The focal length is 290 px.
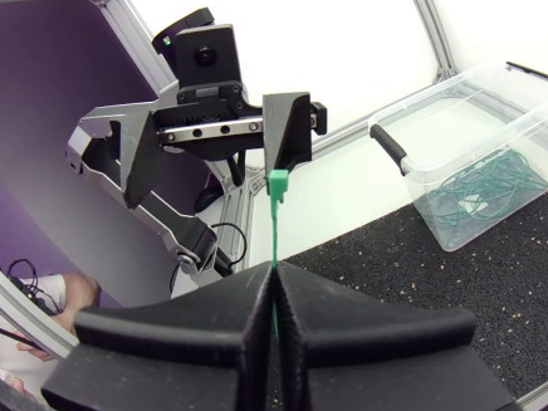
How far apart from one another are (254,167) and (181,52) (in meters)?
0.685

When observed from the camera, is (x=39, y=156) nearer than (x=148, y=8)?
No

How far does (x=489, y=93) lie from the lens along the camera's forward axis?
1.187 ft

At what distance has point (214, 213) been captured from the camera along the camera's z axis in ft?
2.898

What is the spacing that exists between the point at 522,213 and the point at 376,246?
0.838 feet

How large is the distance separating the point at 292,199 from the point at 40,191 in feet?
4.272

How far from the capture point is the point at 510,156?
0.851 ft

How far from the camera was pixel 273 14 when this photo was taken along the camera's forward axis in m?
0.613

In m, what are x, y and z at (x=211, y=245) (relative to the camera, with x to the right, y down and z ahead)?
(-0.115, 0.075, 0.518)

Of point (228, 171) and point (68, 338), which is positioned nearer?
point (68, 338)

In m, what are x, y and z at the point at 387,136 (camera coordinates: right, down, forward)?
(0.142, -0.085, 0.330)

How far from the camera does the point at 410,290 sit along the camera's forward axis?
355 millimetres

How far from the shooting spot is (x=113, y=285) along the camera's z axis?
1368 mm

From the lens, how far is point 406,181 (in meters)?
0.375

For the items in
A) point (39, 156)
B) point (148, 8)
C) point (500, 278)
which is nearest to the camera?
point (500, 278)

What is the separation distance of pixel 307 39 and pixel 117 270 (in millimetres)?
1499

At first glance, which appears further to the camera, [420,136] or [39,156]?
[39,156]

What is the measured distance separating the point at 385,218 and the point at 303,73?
17.91 inches

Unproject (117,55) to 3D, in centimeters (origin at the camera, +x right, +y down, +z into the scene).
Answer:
(-146.3, -136.8, 209.7)

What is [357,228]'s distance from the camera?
50.5 centimetres

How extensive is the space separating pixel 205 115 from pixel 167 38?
0.367ft

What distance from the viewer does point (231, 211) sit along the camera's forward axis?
749 millimetres

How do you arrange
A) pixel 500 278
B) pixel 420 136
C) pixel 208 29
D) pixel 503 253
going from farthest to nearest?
pixel 420 136 → pixel 503 253 → pixel 500 278 → pixel 208 29
